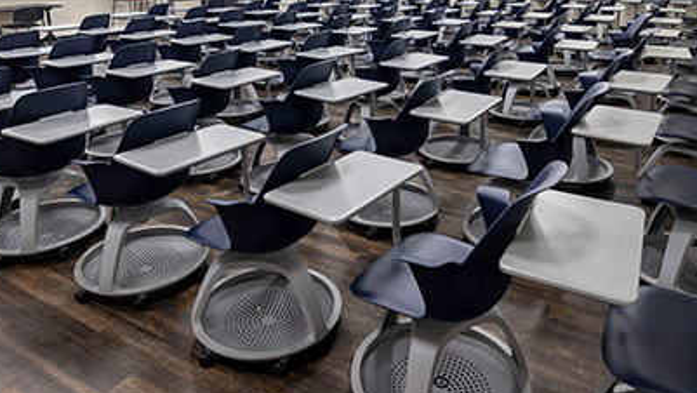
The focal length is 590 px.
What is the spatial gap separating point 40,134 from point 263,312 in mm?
1466

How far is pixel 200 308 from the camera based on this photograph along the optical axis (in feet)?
8.68

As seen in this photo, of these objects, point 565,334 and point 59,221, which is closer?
point 565,334

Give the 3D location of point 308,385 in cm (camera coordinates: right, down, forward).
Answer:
(-16, 75, 243)

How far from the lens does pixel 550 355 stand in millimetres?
2610

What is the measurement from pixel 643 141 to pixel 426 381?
1.72 meters

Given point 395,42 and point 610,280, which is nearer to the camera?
point 610,280

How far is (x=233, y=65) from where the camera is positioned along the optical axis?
4940 mm

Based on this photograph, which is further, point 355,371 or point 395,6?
point 395,6

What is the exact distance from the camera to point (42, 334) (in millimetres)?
2735

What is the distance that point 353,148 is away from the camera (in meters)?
3.72

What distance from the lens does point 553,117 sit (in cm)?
324

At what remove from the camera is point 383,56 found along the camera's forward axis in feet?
17.0

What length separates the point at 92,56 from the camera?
5710 millimetres

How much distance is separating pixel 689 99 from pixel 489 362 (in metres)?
3.77

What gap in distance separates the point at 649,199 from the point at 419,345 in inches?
59.8

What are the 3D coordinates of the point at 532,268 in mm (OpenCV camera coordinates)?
(518, 197, 1690)

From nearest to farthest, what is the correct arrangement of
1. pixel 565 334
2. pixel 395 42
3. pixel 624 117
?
pixel 565 334 < pixel 624 117 < pixel 395 42

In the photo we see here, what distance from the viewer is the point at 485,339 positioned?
2513mm

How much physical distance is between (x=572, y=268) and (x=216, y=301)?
1774mm

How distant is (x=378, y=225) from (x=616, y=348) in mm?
1975

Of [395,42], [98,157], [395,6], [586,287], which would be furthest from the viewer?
[395,6]

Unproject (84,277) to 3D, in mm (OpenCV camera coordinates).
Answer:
(-1389, 416, 3102)
